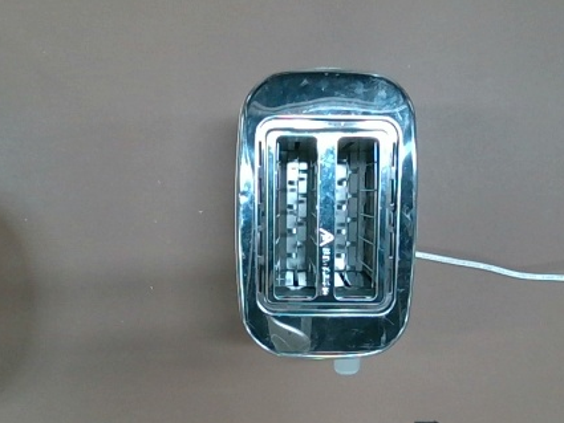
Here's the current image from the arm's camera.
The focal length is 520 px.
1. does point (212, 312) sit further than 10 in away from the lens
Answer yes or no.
Yes.
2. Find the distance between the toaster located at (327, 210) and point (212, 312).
9.9 in.
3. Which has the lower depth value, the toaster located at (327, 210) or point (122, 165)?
The toaster located at (327, 210).
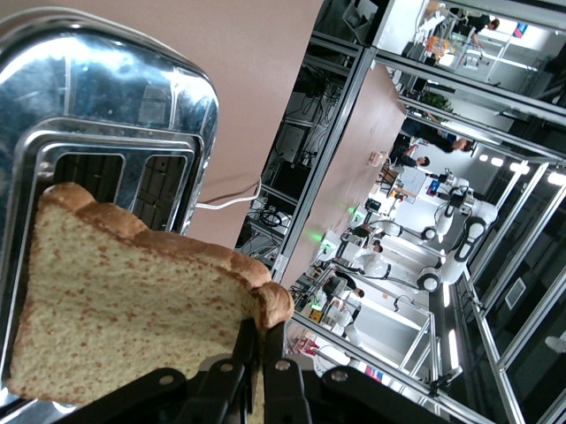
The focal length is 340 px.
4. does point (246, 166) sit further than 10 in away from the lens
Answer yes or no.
Yes.
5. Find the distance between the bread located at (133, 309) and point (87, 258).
1.1 in.
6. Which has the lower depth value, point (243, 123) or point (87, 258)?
Point (87, 258).
